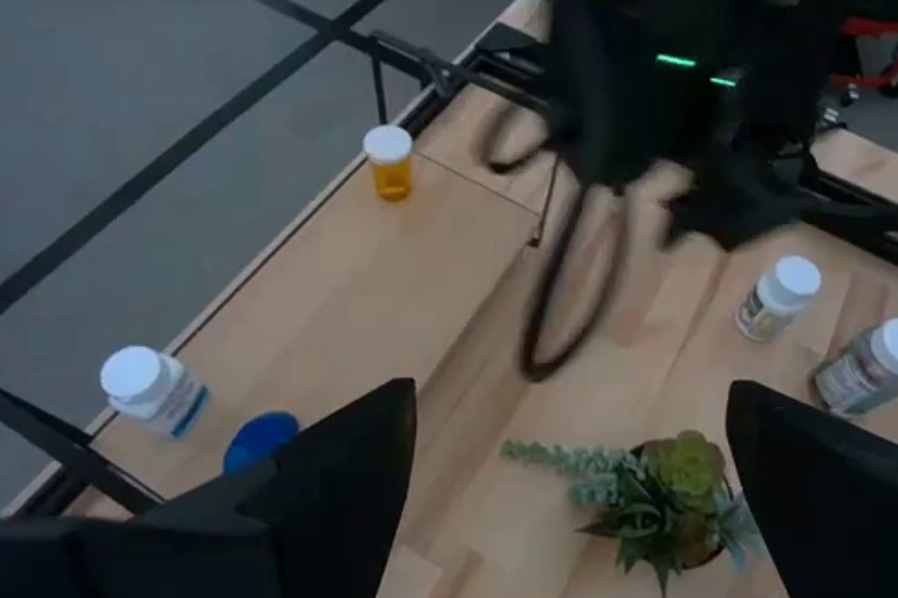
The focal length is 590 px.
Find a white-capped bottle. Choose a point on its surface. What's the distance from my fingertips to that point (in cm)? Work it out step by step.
Where the fingertips would meet: pixel (582, 413), depth ≈ 11.0 cm
White-capped bottle: pixel (156, 394), depth ≈ 41.8 cm
Ahead = object depth − fingertip depth = 41.8 − 11.0 = 30.8 cm
Right of the fingertips ≈ -27.5 cm
Down from the fingertips ≈ 4.2 cm
Straight-line distance = √(ahead² + right² + down²) = √(30.8² + (-27.5)² + 4.2²) = 41.5 cm
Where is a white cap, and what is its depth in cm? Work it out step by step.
Location: (387, 139)
Opposite edges: (364, 144), (411, 144)
Size in pixels = 411 − 364 = 47 px
Physical size ≈ 4.4 cm
Distance from the camera = focal length × physical size / size in pixels = 590 × 4.4 / 47 = 55.2 cm
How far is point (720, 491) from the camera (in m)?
0.466
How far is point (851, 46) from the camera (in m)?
2.180
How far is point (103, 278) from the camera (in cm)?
146.0
